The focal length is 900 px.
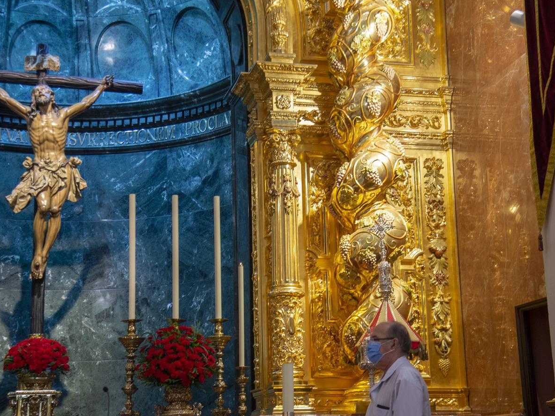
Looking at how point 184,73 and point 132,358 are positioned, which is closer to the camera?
point 132,358

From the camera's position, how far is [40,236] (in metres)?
8.81

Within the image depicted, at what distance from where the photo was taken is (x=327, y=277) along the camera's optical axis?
8547 mm

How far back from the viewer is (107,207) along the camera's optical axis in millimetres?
10485

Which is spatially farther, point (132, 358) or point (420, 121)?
point (420, 121)

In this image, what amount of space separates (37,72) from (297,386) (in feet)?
13.5

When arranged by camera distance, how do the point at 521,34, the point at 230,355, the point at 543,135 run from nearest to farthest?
the point at 543,135 < the point at 521,34 < the point at 230,355

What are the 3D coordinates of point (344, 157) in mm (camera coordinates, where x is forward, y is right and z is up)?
(8601, 639, 477)

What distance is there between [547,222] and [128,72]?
240 inches

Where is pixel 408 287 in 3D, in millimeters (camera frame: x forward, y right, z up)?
(8547, 1235, -748)

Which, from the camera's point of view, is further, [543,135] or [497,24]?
[497,24]

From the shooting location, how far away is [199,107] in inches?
411

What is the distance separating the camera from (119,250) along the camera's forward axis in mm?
10399

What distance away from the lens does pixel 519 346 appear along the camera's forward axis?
7.86 meters

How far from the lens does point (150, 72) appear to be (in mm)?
10844

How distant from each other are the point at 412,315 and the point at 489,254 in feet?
3.00

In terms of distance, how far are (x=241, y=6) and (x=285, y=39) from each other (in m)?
0.71

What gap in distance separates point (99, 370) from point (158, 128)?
9.42ft

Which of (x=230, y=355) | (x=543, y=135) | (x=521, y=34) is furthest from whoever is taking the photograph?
(x=230, y=355)

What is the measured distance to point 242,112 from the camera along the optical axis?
938 cm

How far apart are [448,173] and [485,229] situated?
0.82 meters

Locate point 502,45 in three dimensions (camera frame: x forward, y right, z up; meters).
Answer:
(8.31, 2.06, 1.50)

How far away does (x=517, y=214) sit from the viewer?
7.92 m
